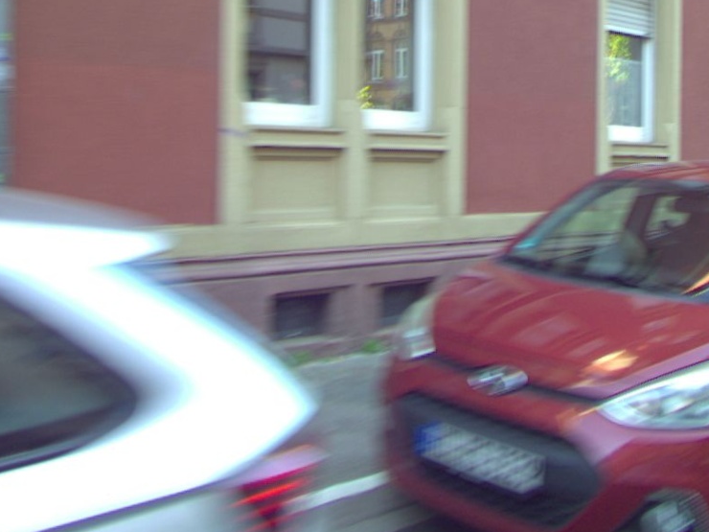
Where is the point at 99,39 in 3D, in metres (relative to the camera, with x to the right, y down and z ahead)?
(-1.55, -1.31, 5.59)

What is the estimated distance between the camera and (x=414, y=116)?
7794 millimetres

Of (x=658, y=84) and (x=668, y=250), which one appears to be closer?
(x=668, y=250)

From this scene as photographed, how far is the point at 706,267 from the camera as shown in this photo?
208 inches

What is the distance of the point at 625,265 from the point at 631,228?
206mm

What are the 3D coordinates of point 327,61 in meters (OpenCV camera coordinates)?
(-0.21, -1.49, 7.10)

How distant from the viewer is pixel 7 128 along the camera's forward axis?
208 inches

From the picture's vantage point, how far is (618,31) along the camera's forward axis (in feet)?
32.2

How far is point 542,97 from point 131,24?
13.7 feet

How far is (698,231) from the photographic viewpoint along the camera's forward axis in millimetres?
5338

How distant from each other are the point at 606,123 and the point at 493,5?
1898mm

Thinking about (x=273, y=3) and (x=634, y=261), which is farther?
(x=273, y=3)

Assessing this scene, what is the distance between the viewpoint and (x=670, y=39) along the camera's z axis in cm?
997

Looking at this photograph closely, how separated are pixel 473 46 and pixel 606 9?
1.95 m

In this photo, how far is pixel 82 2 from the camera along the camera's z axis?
549 centimetres

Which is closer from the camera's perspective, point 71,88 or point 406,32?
point 71,88

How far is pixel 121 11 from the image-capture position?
18.6ft

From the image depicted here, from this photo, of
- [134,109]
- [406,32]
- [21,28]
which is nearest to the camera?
[21,28]

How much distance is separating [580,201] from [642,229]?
842 millimetres

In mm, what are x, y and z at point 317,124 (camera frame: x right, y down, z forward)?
(-268, -978, 6749)

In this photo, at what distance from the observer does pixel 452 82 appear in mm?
7729

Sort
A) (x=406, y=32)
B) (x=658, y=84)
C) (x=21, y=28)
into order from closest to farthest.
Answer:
(x=21, y=28) → (x=406, y=32) → (x=658, y=84)

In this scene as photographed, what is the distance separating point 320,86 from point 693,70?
5.07 m
